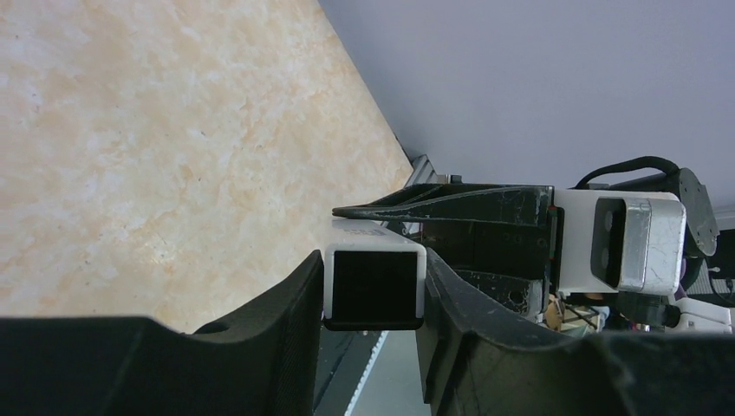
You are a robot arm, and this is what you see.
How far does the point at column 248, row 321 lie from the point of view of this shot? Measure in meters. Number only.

0.080

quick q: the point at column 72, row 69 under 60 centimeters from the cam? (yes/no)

Yes.

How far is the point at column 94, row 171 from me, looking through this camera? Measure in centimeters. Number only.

36.7

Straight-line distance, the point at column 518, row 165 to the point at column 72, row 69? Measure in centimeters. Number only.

75.4

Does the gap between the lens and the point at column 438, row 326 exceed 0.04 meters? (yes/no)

Yes.

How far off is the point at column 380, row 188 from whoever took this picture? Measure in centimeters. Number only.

73.3

